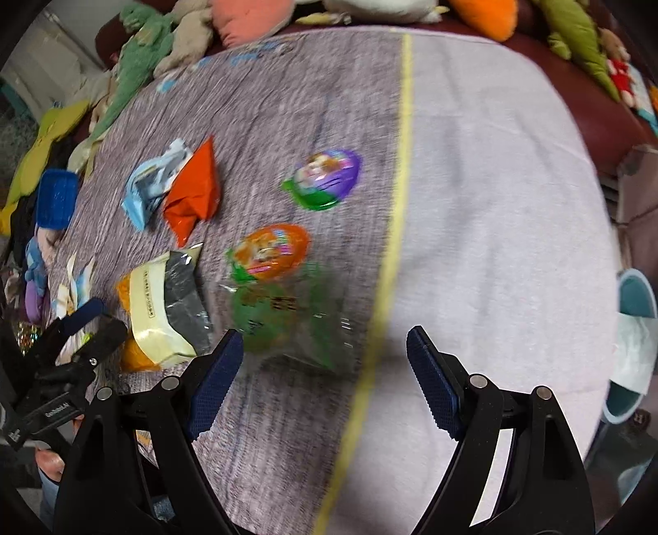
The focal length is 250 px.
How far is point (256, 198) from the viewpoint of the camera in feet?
0.723

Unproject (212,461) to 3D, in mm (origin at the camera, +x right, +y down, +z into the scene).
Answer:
(-98, 171, 154)

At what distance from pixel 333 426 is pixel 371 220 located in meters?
0.158

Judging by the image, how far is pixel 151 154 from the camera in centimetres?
30.1

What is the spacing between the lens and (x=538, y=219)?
0.523ft

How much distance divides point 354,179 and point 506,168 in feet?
0.480

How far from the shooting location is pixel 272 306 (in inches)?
5.94

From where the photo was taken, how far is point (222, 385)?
86 millimetres

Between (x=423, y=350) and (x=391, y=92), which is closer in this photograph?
(x=423, y=350)

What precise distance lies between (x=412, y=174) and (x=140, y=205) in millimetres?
269

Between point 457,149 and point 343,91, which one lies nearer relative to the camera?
point 457,149

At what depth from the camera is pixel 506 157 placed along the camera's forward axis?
17.9 centimetres

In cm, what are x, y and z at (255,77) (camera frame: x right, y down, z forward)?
(-10.6, -28.4, 29.5)

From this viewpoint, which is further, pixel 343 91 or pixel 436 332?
pixel 343 91

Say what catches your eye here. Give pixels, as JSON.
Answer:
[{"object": "blue bin", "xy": [636, 294]}]

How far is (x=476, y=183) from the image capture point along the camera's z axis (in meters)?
0.180

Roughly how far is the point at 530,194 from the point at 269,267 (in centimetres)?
23.5

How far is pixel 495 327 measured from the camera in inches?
5.89
